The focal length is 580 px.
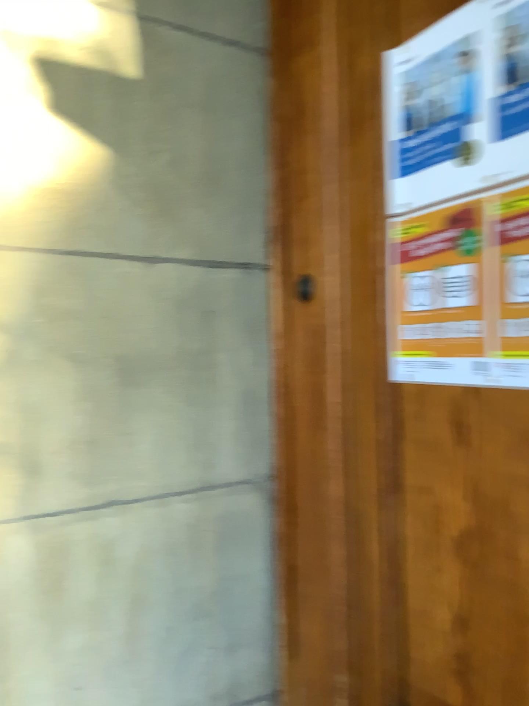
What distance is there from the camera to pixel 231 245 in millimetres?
1343

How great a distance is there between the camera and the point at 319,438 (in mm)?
1315

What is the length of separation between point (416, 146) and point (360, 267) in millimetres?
258

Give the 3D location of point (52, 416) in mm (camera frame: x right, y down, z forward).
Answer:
(-407, 137, 1127)

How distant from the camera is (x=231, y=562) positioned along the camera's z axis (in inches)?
52.6

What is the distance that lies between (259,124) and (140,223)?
399 mm

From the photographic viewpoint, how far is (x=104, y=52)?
1.18 meters

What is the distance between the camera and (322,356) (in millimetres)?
1293

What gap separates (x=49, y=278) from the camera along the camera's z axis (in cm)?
113

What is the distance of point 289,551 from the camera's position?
139 cm

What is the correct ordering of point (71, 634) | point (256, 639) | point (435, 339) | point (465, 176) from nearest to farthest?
point (465, 176), point (435, 339), point (71, 634), point (256, 639)

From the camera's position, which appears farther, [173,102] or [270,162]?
[270,162]

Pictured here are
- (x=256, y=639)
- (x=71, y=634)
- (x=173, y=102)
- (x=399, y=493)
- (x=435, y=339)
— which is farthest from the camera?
(x=256, y=639)

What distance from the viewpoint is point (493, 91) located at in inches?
35.2

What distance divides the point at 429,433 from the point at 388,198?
1.42 feet

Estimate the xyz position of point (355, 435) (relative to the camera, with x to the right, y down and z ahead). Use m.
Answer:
(0.19, 0.19, 1.20)

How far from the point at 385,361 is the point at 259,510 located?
52cm

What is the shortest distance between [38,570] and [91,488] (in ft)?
0.58

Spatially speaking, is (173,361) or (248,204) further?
(248,204)

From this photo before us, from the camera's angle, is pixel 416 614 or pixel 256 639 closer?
pixel 416 614

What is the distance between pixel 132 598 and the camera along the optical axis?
1.21 metres

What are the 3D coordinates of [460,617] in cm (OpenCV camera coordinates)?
(32, 45, 96)

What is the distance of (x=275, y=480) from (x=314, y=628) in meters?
0.34
